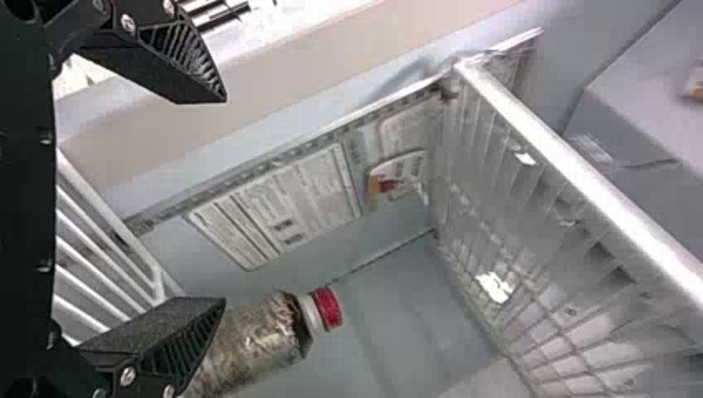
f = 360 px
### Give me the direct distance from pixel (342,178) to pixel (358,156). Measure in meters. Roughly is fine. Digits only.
0.03

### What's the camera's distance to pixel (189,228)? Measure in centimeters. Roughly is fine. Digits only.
30

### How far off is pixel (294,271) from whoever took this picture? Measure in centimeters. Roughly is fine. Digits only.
45

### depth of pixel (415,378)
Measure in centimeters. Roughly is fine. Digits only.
47

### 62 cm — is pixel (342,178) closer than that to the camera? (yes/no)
yes

